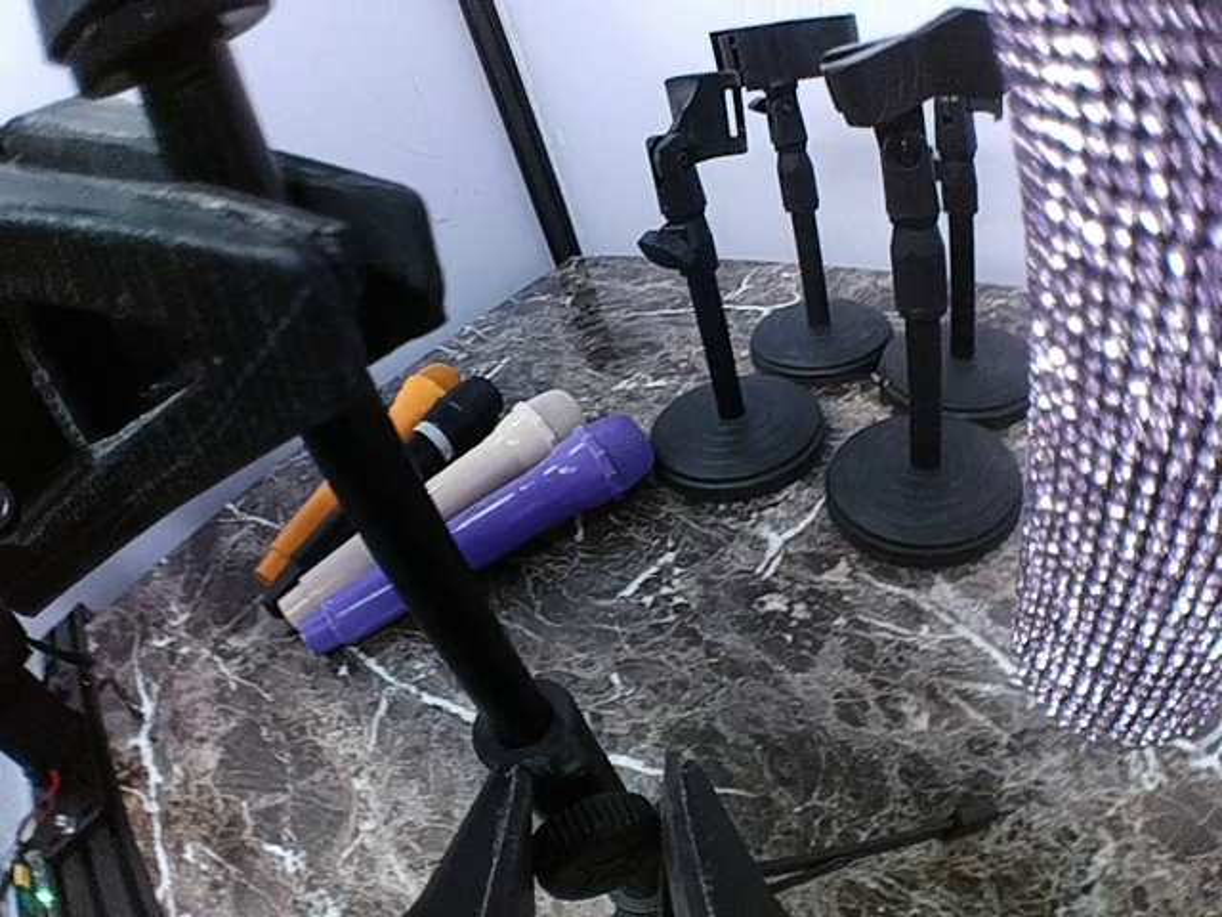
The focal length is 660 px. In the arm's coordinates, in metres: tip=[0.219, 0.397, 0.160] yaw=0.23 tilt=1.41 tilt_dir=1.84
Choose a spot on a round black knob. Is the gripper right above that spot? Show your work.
Round black knob: pixel (600, 845)
Going straight down, the gripper lands at: (596, 792)
Gap right in the image ≈ 0.001 m
Gap up in the image ≈ -0.010 m
Image right, in the arm's axes = (cos(yaw), sin(yaw)) = (cos(0.23), sin(0.23)) = (0.974, 0.228)
Image up, in the arm's axes = (-sin(yaw), cos(yaw)) = (-0.228, 0.974)
Move = gap right × image right + gap up × image up = 0.001 × (0.974, 0.228) + (-0.010) × (-0.228, 0.974) = (0.003, -0.010) m
Goal = tip + move = (0.219, 0.397) + (0.003, -0.010) = (0.222, 0.387) m
Length of the move = √(0.003² + (-0.010)²) = 0.010 m
Lined up (within 0.02 m)? 0.010 < 0.02, so yes
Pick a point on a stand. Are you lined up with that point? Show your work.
Stand: pixel (736, 438)
Going straight down, the gripper lands at: (596, 792)
Gap right in the image ≈ 0.049 m
Gap up in the image ≈ 0.270 m
Image right, in the arm's axes = (cos(yaw), sin(yaw)) = (cos(0.23), sin(0.23)) = (0.974, 0.228)
Image up, in the arm's axes = (-sin(yaw), cos(yaw)) = (-0.228, 0.974)
Move = gap right × image right + gap up × image up = 0.049 × (0.974, 0.228) + 0.270 × (-0.228, 0.974) = (-0.014, 0.274) m
Goal = tip + move = (0.219, 0.397) + (-0.014, 0.274) = (0.205, 0.671) m
Length of the move = √((-0.014)² + 0.274²) = 0.274 m
Lined up (within 0.02 m)? 0.274 ≥ 0.02, so no
